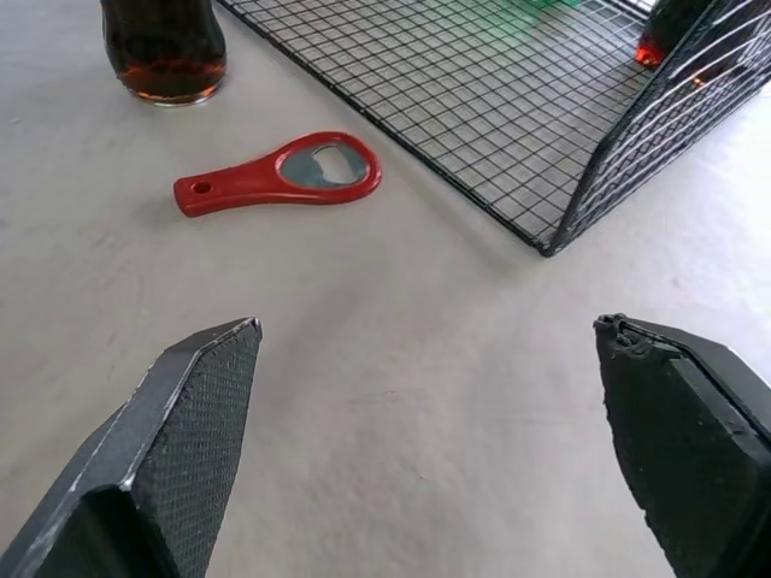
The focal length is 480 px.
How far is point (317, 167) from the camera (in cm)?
21.1
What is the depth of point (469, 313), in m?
0.18
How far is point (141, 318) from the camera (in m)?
0.16
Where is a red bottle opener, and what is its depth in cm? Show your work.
Pixel: (287, 175)
Edges: (175, 181), (379, 163)
Size in the image = √((379 − 175)² + (181 − 163)²) = 205 px
True size ≈ 8.6 cm
Depth = focal length × true size ÷ size in the image = 480 × 8.6 ÷ 205 = 20.1 cm
